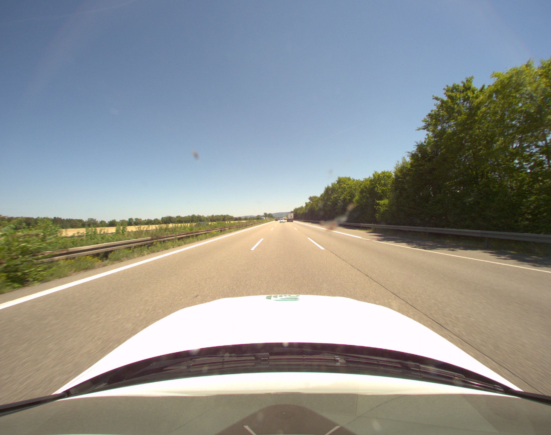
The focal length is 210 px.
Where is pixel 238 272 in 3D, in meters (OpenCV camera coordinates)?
(-1.03, 1.54, 5.93)

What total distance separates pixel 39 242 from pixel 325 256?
337 inches

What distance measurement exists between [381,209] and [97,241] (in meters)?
24.4

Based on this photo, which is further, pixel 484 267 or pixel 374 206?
pixel 374 206

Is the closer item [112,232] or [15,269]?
[15,269]

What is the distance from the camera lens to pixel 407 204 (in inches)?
674

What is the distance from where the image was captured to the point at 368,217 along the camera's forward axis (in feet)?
87.9

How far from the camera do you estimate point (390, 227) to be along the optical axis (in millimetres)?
18604

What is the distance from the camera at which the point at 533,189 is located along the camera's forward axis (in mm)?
9235

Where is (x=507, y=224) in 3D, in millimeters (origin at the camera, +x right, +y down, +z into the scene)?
(11565, 371, 10133)

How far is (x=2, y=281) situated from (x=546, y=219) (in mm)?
18857

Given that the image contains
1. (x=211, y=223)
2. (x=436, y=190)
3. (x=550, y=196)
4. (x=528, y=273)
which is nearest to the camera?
(x=528, y=273)

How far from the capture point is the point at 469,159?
38.9 feet

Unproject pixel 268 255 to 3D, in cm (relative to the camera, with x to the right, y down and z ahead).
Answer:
(-29, 154, 854)

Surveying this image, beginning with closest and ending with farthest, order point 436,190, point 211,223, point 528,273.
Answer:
point 528,273 < point 436,190 < point 211,223

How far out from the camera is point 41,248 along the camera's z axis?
18.4 feet

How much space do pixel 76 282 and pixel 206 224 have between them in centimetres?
1710

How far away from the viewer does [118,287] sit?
4.88 metres

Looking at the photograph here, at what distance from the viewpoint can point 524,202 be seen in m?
9.72

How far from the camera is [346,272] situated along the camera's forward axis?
5.67 metres

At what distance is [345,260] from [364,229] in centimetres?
2014

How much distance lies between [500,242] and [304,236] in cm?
1154

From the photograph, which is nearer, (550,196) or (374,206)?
(550,196)
